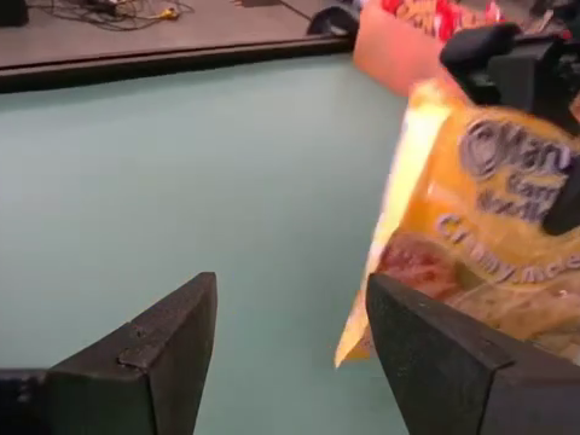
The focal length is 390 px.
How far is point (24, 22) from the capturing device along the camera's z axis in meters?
2.003

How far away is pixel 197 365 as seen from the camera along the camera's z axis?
0.085 metres

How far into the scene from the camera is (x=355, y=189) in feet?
0.965

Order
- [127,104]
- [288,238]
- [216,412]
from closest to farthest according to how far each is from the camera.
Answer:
[216,412]
[288,238]
[127,104]

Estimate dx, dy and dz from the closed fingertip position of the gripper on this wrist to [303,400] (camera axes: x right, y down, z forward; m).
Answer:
(0.005, 0.061, 0.062)

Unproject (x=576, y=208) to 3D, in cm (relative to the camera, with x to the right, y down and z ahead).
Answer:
(11.8, -0.4, 17.0)

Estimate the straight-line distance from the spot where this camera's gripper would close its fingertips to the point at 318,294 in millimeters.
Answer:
109

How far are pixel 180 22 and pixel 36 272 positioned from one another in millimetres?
2837

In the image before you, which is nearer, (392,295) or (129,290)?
(392,295)

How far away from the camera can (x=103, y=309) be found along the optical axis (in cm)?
17.4

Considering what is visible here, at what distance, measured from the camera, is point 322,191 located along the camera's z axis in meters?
0.281

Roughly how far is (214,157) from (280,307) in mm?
124

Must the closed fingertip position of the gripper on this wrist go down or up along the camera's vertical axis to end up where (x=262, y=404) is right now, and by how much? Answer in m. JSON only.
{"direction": "down", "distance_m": 0.060}

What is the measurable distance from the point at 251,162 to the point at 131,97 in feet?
0.369

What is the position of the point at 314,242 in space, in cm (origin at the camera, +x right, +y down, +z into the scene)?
(1.5, 1.5, 24.3)

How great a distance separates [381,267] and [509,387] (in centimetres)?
10.8

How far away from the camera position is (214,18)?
9.123 ft

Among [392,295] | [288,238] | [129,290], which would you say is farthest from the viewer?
[288,238]

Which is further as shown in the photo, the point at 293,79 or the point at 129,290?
the point at 293,79

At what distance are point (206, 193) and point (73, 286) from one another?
9.8cm

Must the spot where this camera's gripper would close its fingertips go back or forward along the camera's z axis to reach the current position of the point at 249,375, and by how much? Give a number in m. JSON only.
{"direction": "forward", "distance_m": 0.063}

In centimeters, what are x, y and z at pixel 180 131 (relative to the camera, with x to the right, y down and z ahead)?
(-8.1, -6.4, 28.5)

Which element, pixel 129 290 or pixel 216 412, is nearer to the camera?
pixel 216 412

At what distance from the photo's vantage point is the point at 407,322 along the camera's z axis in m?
0.085

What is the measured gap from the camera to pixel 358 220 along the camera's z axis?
270 millimetres

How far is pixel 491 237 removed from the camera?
0.171 meters

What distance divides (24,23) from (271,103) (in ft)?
7.860
